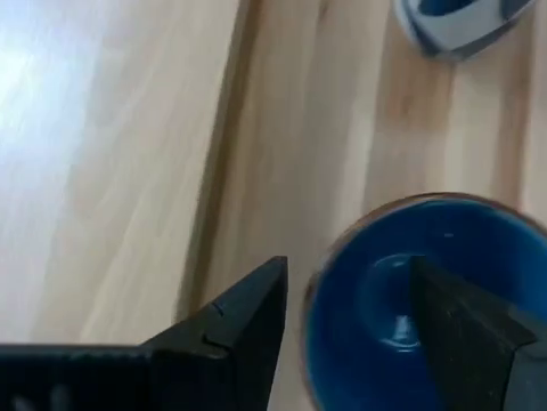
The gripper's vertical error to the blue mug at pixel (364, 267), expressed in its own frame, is 3.5 cm down.
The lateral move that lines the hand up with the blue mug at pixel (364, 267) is 1.2 cm right.
